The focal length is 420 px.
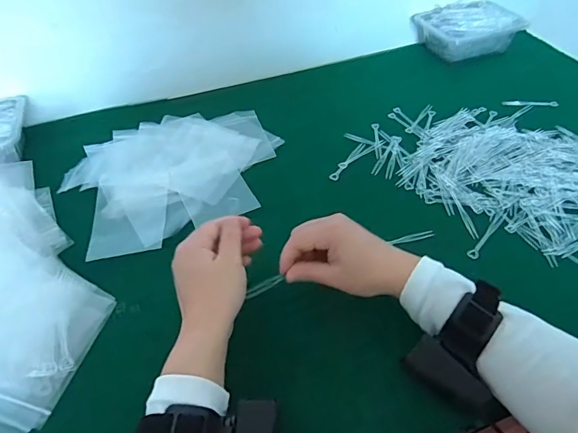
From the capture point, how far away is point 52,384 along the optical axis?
15.94 inches

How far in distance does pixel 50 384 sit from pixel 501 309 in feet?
1.308

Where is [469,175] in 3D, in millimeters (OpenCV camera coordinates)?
(237, -54, 521)

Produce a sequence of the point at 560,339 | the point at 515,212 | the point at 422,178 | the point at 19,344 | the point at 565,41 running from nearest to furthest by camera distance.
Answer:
1. the point at 560,339
2. the point at 19,344
3. the point at 515,212
4. the point at 422,178
5. the point at 565,41

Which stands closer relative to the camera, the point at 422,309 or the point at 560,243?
the point at 422,309

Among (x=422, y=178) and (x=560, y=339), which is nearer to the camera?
(x=560, y=339)

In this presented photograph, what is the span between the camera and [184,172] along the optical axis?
56.5 centimetres

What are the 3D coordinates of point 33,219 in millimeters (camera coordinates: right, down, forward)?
(-276, 1, 495)

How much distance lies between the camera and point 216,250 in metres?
0.395

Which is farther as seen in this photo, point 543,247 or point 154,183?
point 154,183

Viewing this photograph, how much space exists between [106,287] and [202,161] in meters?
0.197

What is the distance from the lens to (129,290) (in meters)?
0.465

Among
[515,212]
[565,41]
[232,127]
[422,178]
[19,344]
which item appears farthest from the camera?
[565,41]

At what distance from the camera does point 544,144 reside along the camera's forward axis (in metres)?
0.542

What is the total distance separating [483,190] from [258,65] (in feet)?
2.114

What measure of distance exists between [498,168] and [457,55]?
0.898 ft

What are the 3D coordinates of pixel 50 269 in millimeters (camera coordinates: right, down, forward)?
(-235, 52, 453)

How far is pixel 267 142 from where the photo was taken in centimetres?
60.0

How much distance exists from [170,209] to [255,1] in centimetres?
64.3

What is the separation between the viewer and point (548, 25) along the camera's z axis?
1521 millimetres

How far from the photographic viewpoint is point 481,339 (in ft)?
1.081

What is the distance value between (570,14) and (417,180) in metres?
1.435

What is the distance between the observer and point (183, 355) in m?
0.349
